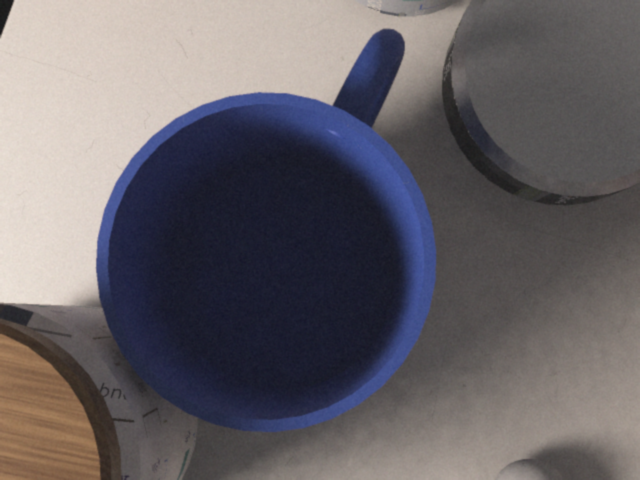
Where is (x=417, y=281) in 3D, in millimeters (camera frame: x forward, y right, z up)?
(269, 26, -11)

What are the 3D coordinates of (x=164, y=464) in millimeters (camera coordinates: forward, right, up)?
(280, -43, -62)

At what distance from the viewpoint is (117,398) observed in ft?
0.791

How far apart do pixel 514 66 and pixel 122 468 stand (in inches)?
7.17

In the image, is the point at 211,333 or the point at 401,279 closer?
the point at 401,279

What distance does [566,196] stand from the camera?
1.096 ft

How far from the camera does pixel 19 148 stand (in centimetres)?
36.5

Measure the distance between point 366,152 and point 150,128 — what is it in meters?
0.120

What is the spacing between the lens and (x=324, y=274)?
35.8 centimetres

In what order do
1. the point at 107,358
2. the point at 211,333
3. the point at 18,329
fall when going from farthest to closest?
the point at 211,333
the point at 107,358
the point at 18,329

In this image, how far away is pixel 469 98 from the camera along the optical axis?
33.1cm

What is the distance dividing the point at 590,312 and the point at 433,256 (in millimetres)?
128

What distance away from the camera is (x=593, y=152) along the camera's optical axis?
1.081ft

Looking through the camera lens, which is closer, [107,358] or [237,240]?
[107,358]

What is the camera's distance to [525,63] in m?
0.332

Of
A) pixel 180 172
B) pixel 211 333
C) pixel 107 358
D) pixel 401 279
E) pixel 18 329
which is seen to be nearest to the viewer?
pixel 18 329

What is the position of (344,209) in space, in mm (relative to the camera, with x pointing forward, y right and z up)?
(359, 9, 11)

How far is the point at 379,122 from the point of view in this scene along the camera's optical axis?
366 millimetres

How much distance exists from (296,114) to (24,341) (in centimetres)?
9.1

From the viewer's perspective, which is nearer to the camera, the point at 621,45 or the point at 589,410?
the point at 621,45

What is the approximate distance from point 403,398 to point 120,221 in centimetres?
14.0

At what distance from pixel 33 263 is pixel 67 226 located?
0.018 meters

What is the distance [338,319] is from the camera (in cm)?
35.6
